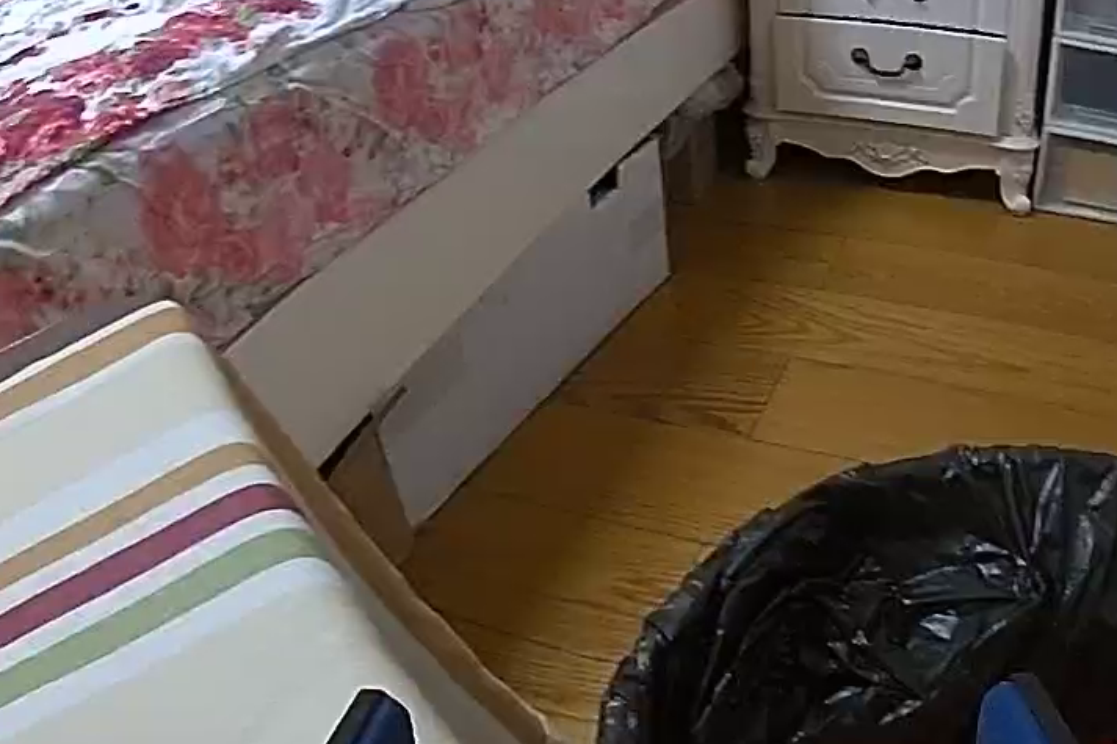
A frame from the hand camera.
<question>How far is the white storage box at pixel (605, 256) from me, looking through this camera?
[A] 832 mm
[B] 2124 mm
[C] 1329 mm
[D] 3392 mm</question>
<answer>[C]</answer>
